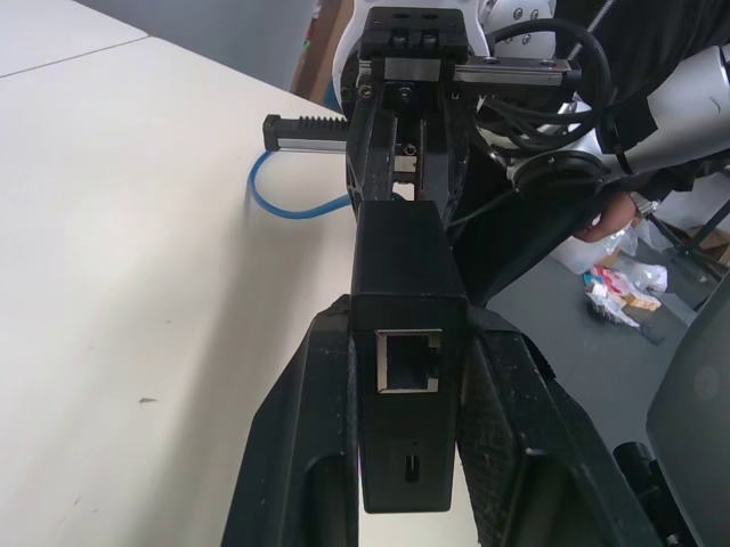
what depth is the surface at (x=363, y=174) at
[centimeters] About 14 cm from the camera.
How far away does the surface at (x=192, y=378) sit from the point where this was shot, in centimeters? Close to 22 cm.
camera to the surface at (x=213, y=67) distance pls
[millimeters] The camera is 563 mm from the surface at (x=213, y=67).
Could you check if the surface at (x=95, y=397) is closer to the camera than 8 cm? no
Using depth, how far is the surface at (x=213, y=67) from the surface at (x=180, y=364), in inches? 18 in
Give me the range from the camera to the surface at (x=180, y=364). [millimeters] 221 mm, roughly.
